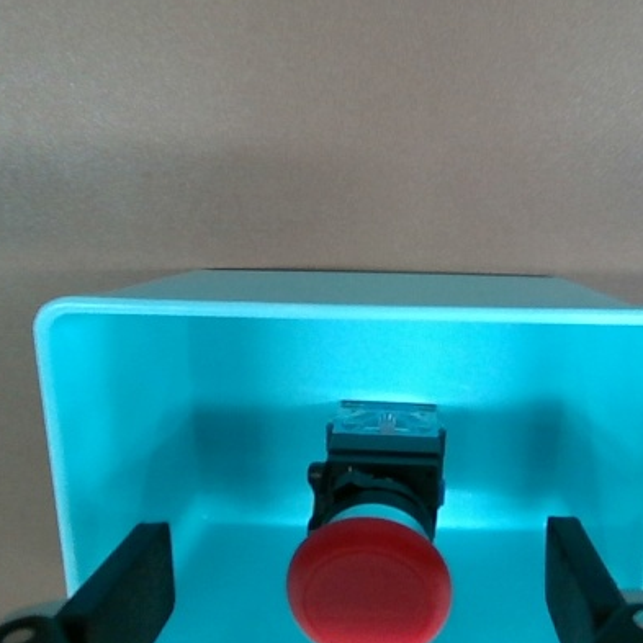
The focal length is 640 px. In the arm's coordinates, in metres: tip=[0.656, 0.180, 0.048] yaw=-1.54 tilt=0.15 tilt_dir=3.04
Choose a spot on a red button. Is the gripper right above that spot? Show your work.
Red button: at (368, 589)
Spot straight below the gripper: (362, 534)
Gap right in the image ≈ 0.004 m
Gap up in the image ≈ 0.003 m
Image right, in the arm's axes = (cos(yaw), sin(yaw)) = (cos(-1.54), sin(-1.54)) = (0.031, -1.000)
Image up, in the arm's axes = (-sin(yaw), cos(yaw)) = (1.000, 0.031)
Move = gap right * image right + gap up * image up = 0.004 * (0.031, -1.000) + 0.003 * (1.000, 0.031) = (0.003, -0.004) m
Goal = tip + move = (0.656, 0.180) + (0.003, -0.004) = (0.659, 0.176) m
Distance to move = sqrt(0.003^2 + (-0.004)^2) = 0.005 m
Lined up (within 0.02 m)? 0.005 < 0.02, so yes
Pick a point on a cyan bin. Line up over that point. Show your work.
Cyan bin: at (365, 308)
Spot straight below the gripper: (362, 534)
Gap right in the image ≈ 0.004 m
Gap up in the image ≈ 0.064 m
Image right, in the arm's axes = (cos(yaw), sin(yaw)) = (cos(-1.54), sin(-1.54)) = (0.031, -1.000)
Image up, in the arm's axes = (-sin(yaw), cos(yaw)) = (1.000, 0.031)
Move = gap right * image right + gap up * image up = 0.004 * (0.031, -1.000) + 0.064 * (1.000, 0.031) = (0.064, -0.002) m
Goal = tip + move = (0.656, 0.180) + (0.064, -0.002) = (0.720, 0.178) m
Distance to move = sqrt(0.064^2 + (-0.002)^2) = 0.064 m
Lined up already (within 0.02 m)? 0.064 >= 0.02, so no
